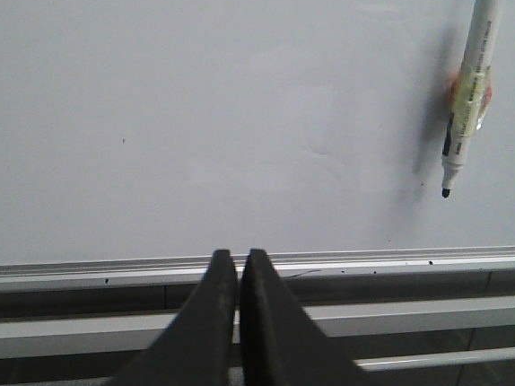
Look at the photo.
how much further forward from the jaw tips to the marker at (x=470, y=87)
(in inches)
6.4 in.
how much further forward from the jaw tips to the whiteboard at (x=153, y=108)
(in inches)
6.3 in.
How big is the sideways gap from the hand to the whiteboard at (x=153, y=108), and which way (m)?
Left by 0.049 m.
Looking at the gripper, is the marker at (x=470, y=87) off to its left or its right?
Right.
